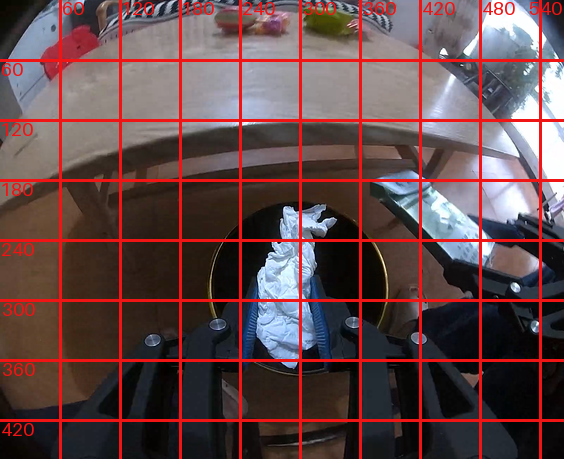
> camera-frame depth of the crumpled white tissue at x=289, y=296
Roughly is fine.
Roughly 0.11 m from the viewpoint.
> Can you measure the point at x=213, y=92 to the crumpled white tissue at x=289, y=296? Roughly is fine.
Close to 0.15 m.
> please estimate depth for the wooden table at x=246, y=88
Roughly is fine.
Approximately 0.13 m.
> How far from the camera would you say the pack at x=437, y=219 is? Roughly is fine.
0.12 m.
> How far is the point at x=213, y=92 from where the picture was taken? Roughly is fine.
I'd say 0.13 m.
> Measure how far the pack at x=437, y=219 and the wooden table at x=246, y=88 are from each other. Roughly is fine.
Approximately 0.16 m.
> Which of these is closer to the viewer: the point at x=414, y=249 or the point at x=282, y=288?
Looks like the point at x=282, y=288.
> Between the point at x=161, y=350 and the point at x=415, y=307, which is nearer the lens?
I'd say the point at x=161, y=350.
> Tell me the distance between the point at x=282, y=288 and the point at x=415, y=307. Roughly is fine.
Looks like 0.53 m.
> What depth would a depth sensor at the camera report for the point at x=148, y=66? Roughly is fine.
0.15 m from the camera.
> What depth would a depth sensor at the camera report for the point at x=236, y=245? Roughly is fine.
About 0.30 m from the camera.
